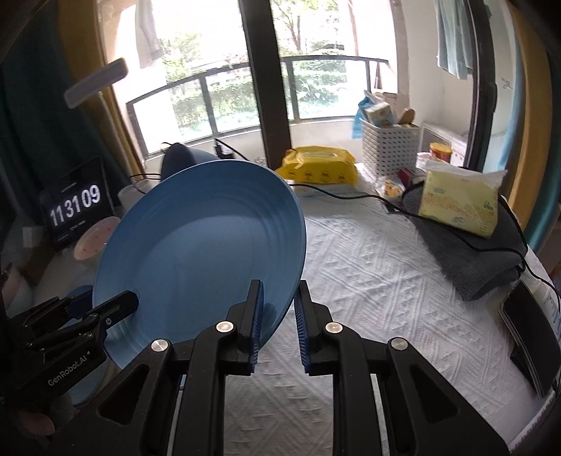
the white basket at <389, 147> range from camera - 0.330 meters
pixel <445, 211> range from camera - 0.217 meters
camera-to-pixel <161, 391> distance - 0.047 meters
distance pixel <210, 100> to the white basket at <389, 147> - 1.780 meters
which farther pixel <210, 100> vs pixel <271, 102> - pixel <210, 100>
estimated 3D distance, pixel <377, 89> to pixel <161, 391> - 2.367 meters
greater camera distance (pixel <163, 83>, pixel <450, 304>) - pixel <163, 83>
